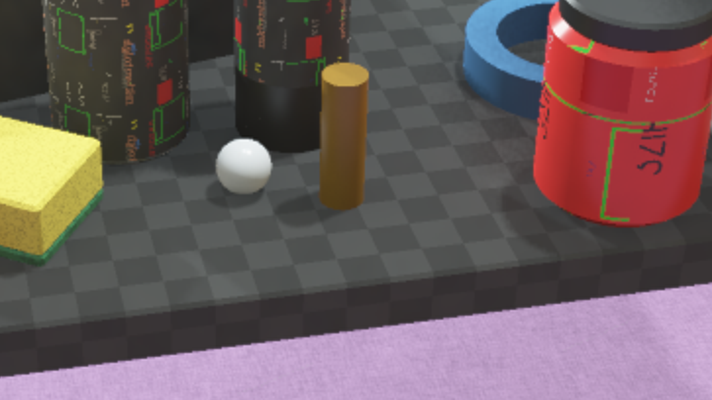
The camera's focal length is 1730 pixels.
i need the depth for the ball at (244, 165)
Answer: 34 in.
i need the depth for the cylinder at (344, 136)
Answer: 33 in.
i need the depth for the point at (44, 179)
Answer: 32 in.
